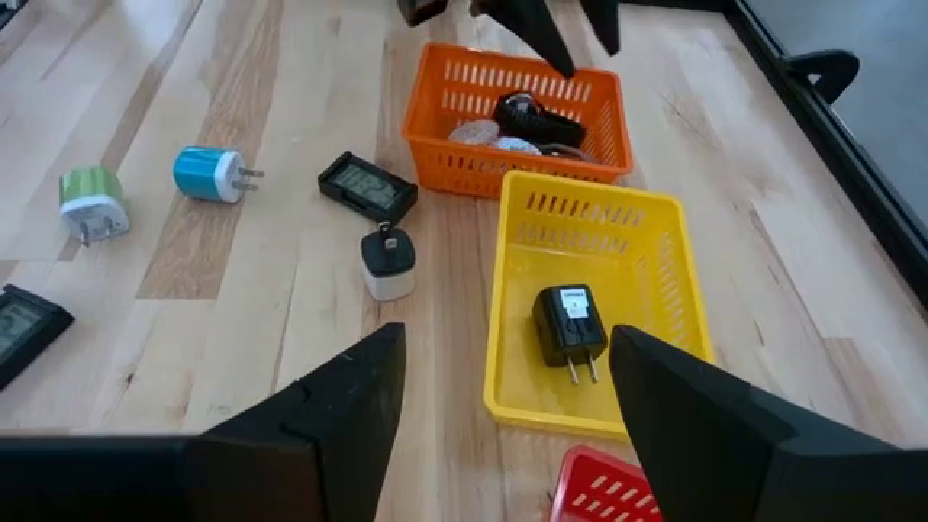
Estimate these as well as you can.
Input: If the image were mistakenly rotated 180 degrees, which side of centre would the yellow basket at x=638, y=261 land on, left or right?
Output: left
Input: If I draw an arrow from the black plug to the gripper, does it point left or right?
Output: left
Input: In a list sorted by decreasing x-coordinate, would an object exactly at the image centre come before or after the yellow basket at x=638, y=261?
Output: after
